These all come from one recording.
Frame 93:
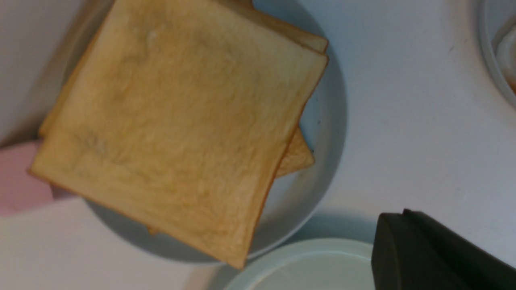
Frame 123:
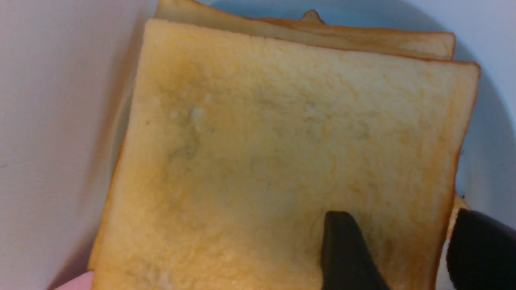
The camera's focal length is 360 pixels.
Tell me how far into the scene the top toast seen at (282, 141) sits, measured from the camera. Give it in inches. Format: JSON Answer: {"estimate_in": 4.8}
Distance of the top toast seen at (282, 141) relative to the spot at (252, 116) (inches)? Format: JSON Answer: {"estimate_in": 0.5}
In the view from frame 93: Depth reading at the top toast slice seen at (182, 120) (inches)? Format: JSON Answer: {"estimate_in": 7.8}
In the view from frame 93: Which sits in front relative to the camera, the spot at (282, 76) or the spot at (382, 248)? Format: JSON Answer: {"estimate": "spot at (382, 248)"}
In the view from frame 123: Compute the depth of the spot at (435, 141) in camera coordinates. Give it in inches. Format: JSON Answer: {"estimate_in": 4.5}
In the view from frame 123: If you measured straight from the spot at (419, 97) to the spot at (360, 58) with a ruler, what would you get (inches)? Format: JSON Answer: {"estimate_in": 0.9}
